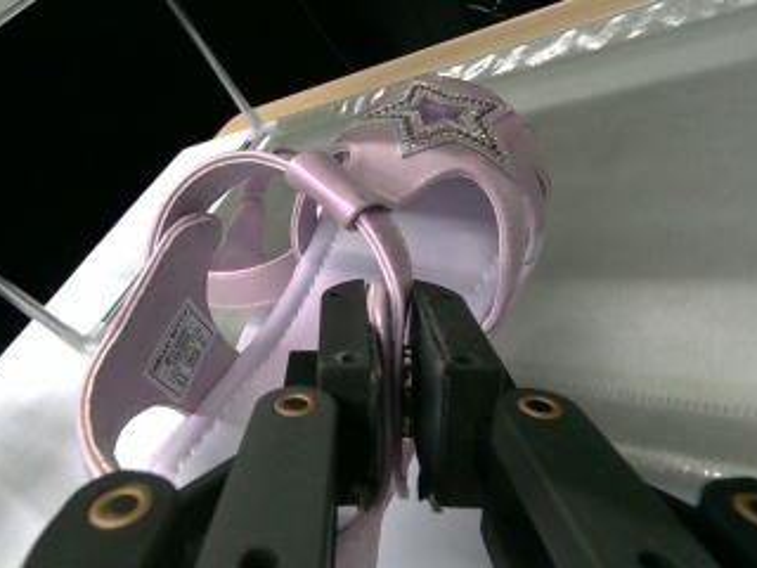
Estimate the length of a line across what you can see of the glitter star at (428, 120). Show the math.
Real span ≈ 3.4 cm
Opposite edges: (369, 111), (495, 131)
Span in the image = √((495 - 369)² + (131 - 111)²) = 128 px
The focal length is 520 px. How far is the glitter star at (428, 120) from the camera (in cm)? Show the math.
Depth = focal length × real span / span in the image = 520 × 3.4 / 128 = 13.8 cm
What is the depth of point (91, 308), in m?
0.429
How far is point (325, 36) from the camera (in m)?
1.434
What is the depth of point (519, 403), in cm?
6.8
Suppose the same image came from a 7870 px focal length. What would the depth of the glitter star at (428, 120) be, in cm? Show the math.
Depth = focal length × real span / span in the image = 7870 × 3.4 / 128 = 209.0 cm
